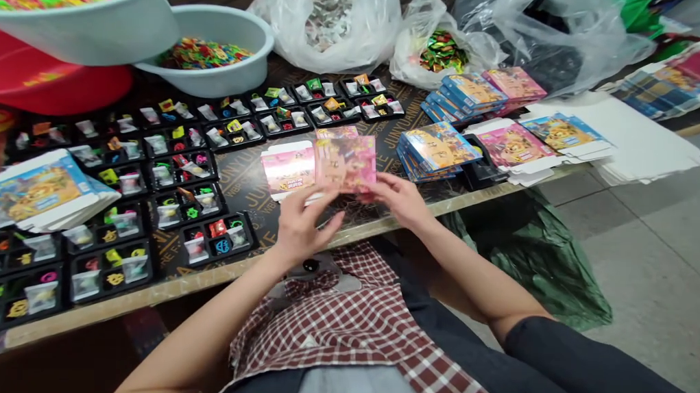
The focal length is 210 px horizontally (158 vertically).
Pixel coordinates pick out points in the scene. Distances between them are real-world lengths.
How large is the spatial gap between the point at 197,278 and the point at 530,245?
3.014 feet

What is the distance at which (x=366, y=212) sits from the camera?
0.454 m

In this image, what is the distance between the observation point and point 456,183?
0.498 m

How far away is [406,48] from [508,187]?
0.519 metres

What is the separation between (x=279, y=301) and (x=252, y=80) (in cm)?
66.9

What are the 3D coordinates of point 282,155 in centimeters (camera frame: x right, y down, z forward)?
(-15.3, -12.2, 46.9)

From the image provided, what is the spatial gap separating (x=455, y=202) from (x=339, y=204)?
0.239m

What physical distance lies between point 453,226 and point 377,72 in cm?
62.1

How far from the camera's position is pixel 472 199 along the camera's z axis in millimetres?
460

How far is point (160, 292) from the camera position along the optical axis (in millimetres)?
357

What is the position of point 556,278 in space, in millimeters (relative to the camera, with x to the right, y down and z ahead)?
(617, 323, 704)

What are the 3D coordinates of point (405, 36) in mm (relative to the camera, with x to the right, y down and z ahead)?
(143, -546, 498)

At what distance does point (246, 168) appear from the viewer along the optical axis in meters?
0.469

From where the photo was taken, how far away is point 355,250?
18.59 inches

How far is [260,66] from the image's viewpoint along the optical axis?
0.513 meters

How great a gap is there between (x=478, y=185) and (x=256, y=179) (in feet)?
1.589

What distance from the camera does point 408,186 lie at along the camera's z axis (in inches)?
12.78

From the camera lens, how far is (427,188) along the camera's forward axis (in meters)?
0.486
